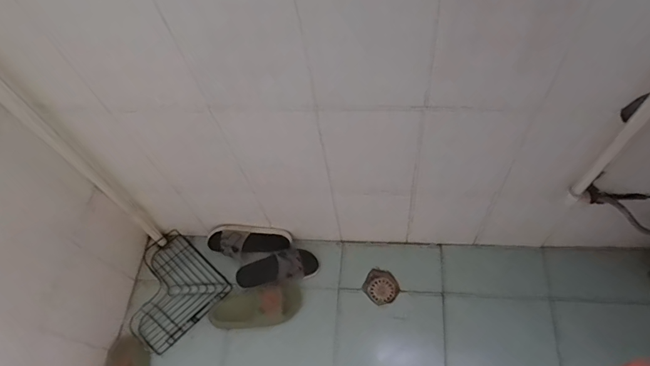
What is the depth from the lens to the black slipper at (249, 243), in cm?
114.5
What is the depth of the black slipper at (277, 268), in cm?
112.1
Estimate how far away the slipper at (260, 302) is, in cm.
109.1
